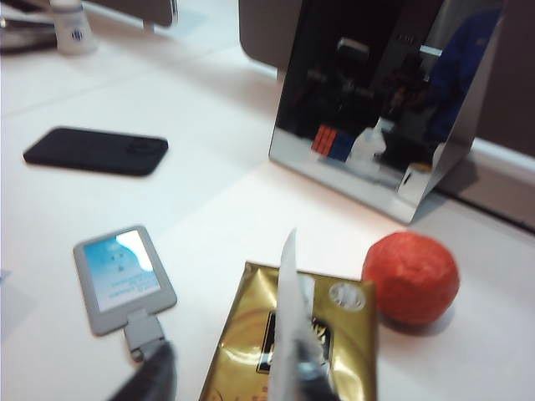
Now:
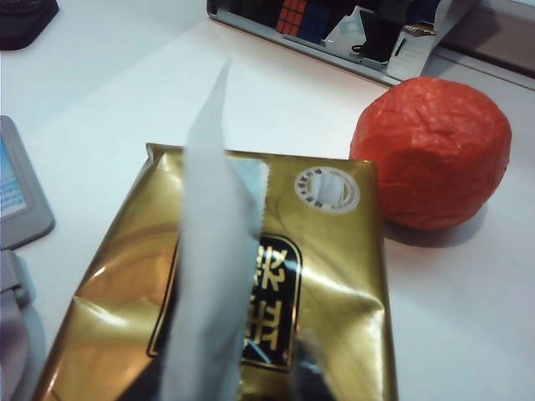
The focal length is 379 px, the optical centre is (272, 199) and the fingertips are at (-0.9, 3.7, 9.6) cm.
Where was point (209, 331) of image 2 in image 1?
[291, 357]
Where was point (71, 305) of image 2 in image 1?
[217, 348]
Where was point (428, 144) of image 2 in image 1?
[405, 275]
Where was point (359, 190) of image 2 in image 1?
[364, 298]
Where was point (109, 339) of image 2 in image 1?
[238, 365]
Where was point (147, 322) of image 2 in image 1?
[256, 357]
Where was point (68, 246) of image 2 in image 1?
[186, 315]
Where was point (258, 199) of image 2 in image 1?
[310, 298]
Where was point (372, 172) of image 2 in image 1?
[372, 289]
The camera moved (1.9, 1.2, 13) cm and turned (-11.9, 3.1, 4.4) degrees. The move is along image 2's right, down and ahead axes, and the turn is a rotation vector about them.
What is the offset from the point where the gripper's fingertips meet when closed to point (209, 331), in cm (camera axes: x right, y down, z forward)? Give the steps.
Same point in image 1: (291, 357)
Lens distortion: small
With the camera's turn undone = (291, 357) rotated by (11.9, -3.1, -4.4) degrees = (278, 270)
Shift in x = 278 - 209 = 69 px
Pixels from centre = 278 - 272 = 6 px
Depth = (focal length · move right - pixels from centre · move ahead) / shift = (379 · 1.9 - 6 · 13) / 69 = (720.1 - 78) / 69 = 642.1 / 69 = 9.3 cm
Right of the camera = (x - centre x) · depth / focal length = (209 - 272) · 9.3 / 379 = -1.5 cm
Down from the camera = (y - centre y) · depth / focal length = (331 - 199) · 9.3 / 379 = 3.2 cm
Offset = (right, down, depth) - fingertips = (-1.5, 3.2, 9.3) - (-0.9, 3.7, 9.6) = (-0.6, -0.5, -0.3) cm
Between the fingers? yes
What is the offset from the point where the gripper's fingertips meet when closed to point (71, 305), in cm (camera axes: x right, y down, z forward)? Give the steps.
Same point in image 1: (217, 348)
Lens distortion: small
With the camera's turn undone = (217, 348) rotated by (11.9, -3.1, -4.4) degrees = (208, 268)
Shift in x = 208 - 71 = 137 px
Pixels from centre = 208 - 272 = -64 px
Depth = (focal length · move right - pixels from centre · move ahead) / shift = (379 · 1.9 - (-64) · 13) / 137 = (720.1 - (-832)) / 137 = 1552.1 / 137 = 11.3 cm
Right of the camera = (x - centre x) · depth / focal length = (71 - 272) · 11.3 / 379 = -6.0 cm
Down from the camera = (y - centre y) · depth / focal length = (305 - 199) · 11.3 / 379 = 3.2 cm
Offset = (right, down, depth) - fingertips = (-6.0, 3.2, 11.3) - (-0.9, 3.7, 9.6) = (-5.1, -0.5, 1.7) cm
Between the fingers? no
